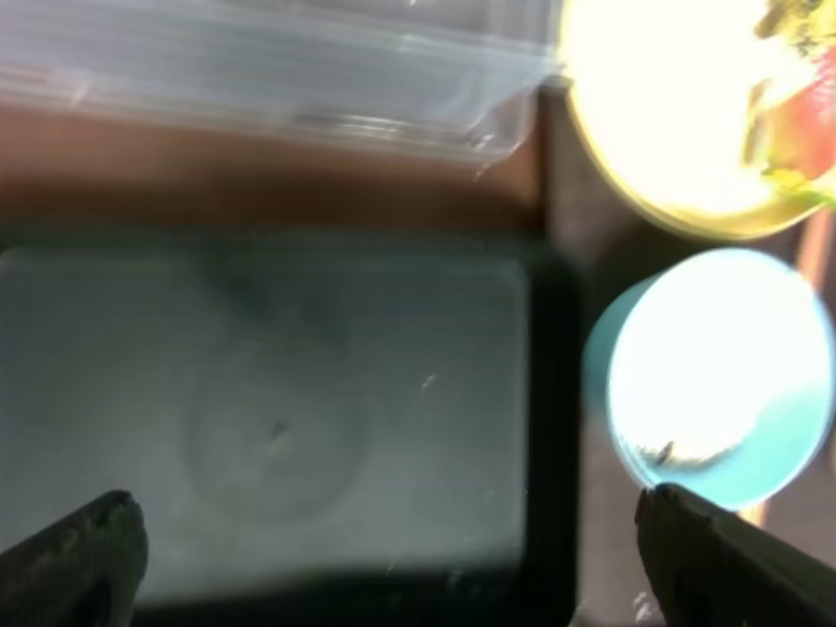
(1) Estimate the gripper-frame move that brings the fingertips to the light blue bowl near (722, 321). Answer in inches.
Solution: You'd move 7.1 in right, 2.5 in down and 7.9 in forward.
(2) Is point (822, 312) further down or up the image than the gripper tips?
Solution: Point (822, 312) is further up in the image.
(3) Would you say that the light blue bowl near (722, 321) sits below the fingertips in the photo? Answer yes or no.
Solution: No.
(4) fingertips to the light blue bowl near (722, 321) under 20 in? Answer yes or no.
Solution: yes
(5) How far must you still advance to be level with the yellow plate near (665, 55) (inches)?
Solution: 10.1 in forward.
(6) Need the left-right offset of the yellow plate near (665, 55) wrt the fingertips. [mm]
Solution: For the yellow plate near (665, 55): 147 mm right.
